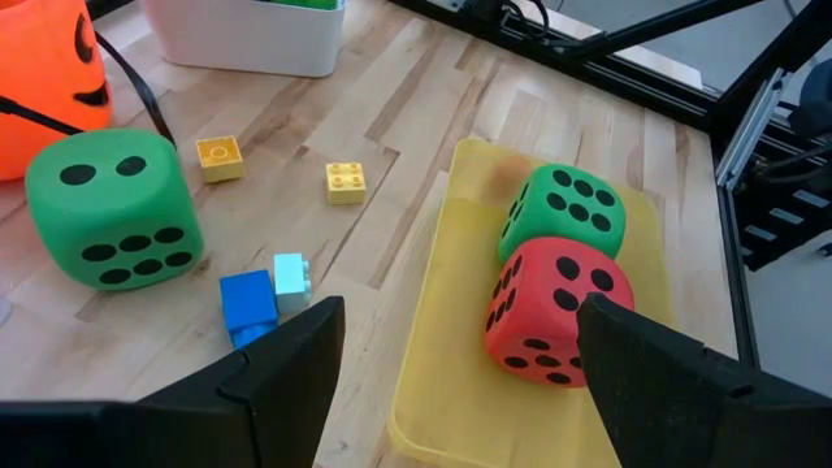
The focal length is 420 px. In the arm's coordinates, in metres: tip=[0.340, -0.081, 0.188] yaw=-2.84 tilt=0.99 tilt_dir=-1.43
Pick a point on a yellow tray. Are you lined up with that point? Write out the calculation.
Yellow tray: pixel (436, 351)
Spot straight below the gripper: (363, 446)
Error right in the picture ≈ 0.049 m
Error up in the picture ≈ 0.067 m
Picture right, in the arm's axes = (cos(yaw), sin(yaw)) = (cos(-2.84), sin(-2.84)) = (-0.955, -0.297)
Picture up, in the arm's axes = (-sin(yaw), cos(yaw)) = (0.297, -0.955)
Move = error right × picture right + error up × picture up = 0.049 × (-0.955, -0.297) + 0.067 × (0.297, -0.955) = (-0.027, -0.079) m
Target = tip + move = (0.340, -0.081) + (-0.027, -0.079) = (0.313, -0.160) m
Distance to move = √((-0.027)² + (-0.079)²) = 0.083 m
Lined up (within 0.02 m)? 0.083 ≥ 0.02, so no
